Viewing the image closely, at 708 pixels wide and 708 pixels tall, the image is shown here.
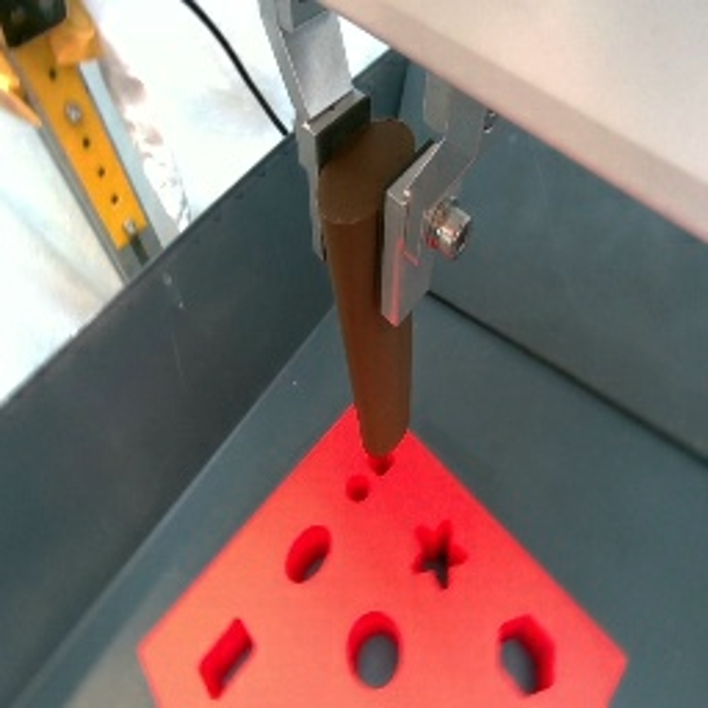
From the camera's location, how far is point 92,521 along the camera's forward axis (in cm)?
35.5

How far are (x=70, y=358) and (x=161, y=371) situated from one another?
2.78 inches

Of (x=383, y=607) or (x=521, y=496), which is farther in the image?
(x=521, y=496)

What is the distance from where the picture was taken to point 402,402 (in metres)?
0.209

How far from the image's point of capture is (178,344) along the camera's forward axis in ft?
1.245

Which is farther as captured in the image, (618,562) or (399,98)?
(399,98)

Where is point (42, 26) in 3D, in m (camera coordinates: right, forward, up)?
(-0.190, 0.269, 0.155)

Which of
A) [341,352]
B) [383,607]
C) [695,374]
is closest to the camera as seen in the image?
[383,607]

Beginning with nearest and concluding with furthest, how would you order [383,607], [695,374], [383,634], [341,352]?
[383,607]
[383,634]
[695,374]
[341,352]

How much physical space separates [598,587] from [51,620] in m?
0.433

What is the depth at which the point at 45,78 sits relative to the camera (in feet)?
0.962

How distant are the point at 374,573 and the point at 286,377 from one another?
0.669 feet

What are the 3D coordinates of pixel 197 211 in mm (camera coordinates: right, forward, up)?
(-149, 432, 107)

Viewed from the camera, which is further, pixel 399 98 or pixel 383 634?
pixel 399 98

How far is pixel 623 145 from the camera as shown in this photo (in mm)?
61

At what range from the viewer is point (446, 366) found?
17.40 inches

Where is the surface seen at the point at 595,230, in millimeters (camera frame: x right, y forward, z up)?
(226, 386, 83)

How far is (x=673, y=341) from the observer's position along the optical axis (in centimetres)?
35.9

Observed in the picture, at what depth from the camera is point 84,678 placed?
0.342m

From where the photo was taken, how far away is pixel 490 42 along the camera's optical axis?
0.226ft

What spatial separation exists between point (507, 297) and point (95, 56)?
0.386 meters

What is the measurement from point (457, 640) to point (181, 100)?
0.430 m

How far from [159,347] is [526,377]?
343 mm
